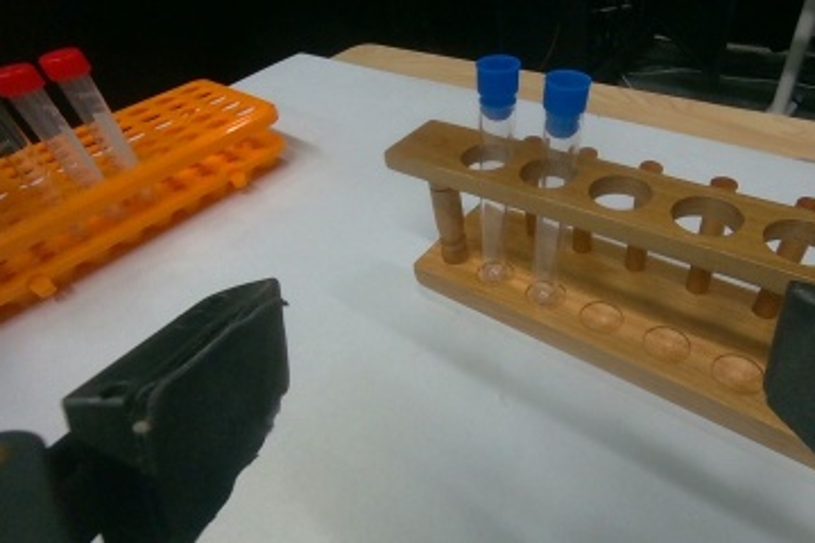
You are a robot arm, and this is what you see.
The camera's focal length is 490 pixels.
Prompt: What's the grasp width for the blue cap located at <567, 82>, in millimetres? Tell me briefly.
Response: The blue cap located at <567, 82>: about 14 mm.

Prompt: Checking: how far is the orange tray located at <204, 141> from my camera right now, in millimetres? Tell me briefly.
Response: I'd estimate 342 mm.

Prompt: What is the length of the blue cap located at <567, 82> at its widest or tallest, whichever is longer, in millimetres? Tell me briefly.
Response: Around 23 mm long.

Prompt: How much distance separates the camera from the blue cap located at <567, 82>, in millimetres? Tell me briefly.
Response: It's roughly 175 mm from the lens.

